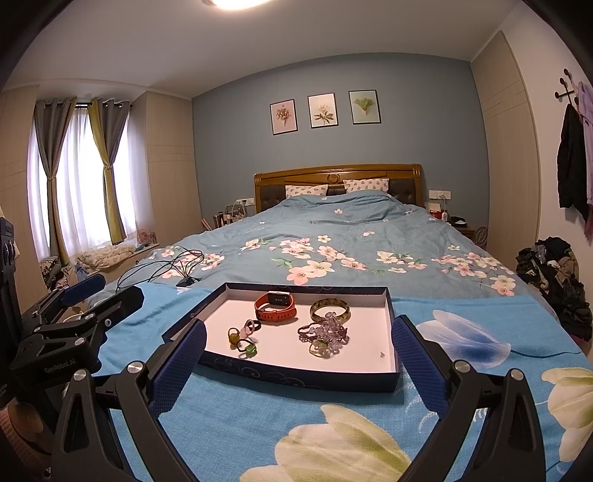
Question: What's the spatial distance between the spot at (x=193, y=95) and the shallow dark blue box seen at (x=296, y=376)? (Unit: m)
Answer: 3.49 metres.

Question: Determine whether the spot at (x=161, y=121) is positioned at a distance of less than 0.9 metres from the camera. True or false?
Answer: False.

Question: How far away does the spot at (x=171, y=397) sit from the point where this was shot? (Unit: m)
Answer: 0.07 metres.

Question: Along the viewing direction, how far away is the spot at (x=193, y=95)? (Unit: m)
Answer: 2.33 metres.

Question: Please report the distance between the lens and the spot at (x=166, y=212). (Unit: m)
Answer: 2.36 metres.

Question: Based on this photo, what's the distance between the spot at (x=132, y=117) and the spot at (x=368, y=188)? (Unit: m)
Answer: 2.92 metres.

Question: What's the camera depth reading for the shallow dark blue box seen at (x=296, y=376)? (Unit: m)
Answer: 0.21 metres.

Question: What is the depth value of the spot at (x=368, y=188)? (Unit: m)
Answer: 1.97 metres.

